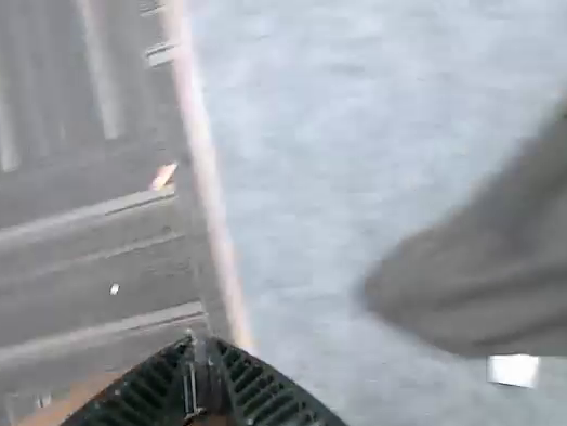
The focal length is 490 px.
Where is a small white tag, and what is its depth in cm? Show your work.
Location: (514, 372)
Endpoints: (510, 385), (514, 355)
Size in the image = sqrt((514 - 510)**2 + (385 - 355)**2) = 30 px
Physical size ~ 1.3 cm
Distance from the camera = focal length * physical size / size in the image = 490 * 1.3 / 30 = 21.2 cm
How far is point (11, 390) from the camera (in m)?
0.25
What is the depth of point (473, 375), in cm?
21.7
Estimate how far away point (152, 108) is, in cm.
23.1
